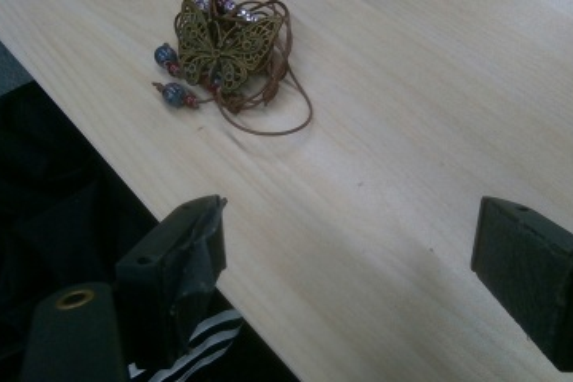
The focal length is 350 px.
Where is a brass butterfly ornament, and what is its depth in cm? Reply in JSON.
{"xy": [236, 38], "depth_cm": 14.4}
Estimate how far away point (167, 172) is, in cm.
14.7
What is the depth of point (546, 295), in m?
0.070
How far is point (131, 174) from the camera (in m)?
0.148
